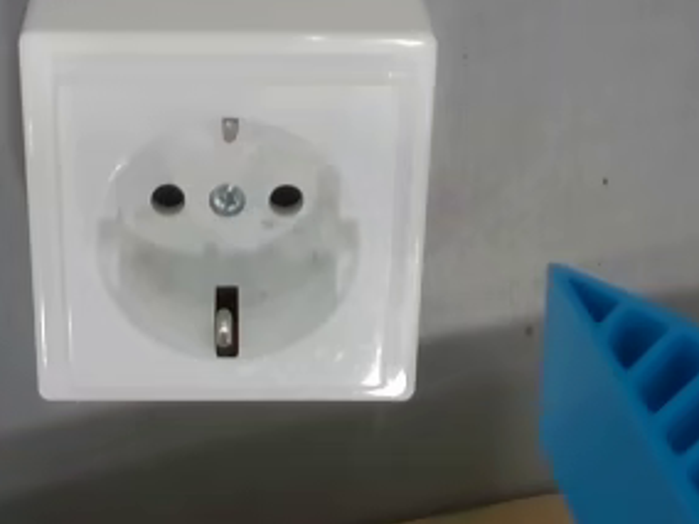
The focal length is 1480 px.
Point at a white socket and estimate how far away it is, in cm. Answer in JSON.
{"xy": [225, 111], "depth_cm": 21.5}
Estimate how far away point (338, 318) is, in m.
0.23
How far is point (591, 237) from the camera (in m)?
0.28
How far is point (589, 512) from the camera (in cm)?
14.2
